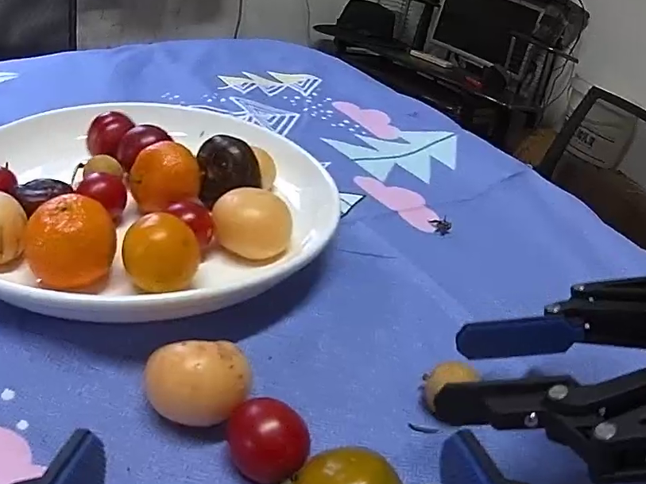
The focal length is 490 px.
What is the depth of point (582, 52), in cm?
129.8
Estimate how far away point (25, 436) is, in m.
0.171
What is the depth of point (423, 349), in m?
0.247
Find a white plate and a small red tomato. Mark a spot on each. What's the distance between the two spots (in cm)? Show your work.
White plate: at (48, 143), depth ≈ 32.7 cm
Small red tomato: at (268, 440), depth ≈ 16.6 cm
Gap across the image ≈ 23.7 cm
Depth gap = 32.7 - 16.6 = 16.1 cm
Distance = √(gap across the image² + depth gap²) = √(23.7² + 16.1²) = 28.7 cm
